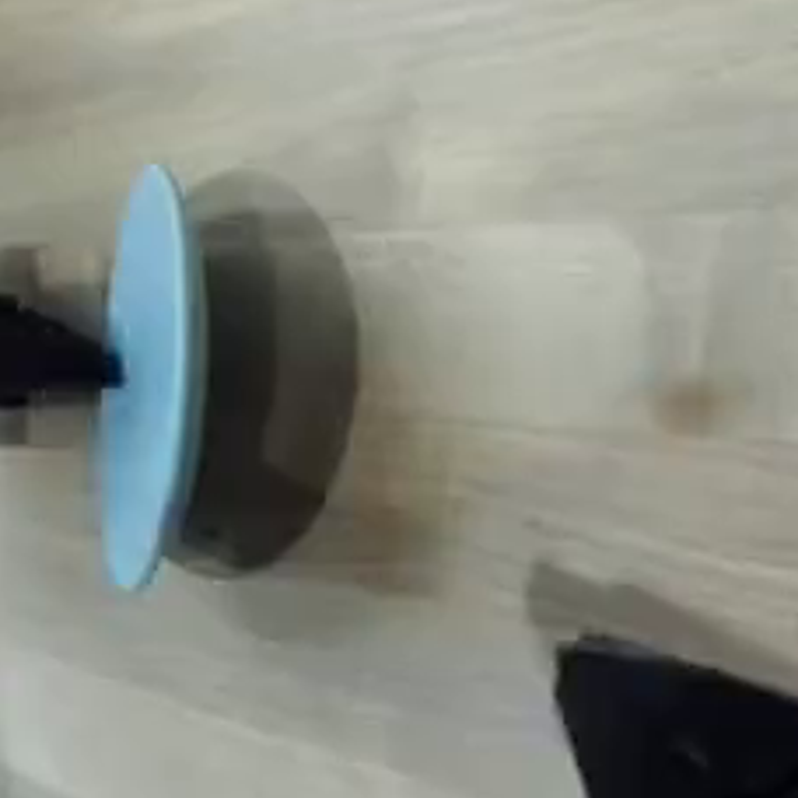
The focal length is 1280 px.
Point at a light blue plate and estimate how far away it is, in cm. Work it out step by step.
Pixel: (138, 498)
Opposite edges: (134, 590), (172, 179)
Span in the image = sqrt((172 - 134)**2 + (590 - 179)**2) = 413 px
Physical span ~ 10.6 cm
Distance from the camera = focal length * physical span / span in the image = 1280 * 10.6 / 413 = 32.9 cm
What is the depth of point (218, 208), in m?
0.37
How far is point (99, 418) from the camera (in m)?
0.41
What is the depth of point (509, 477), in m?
0.30
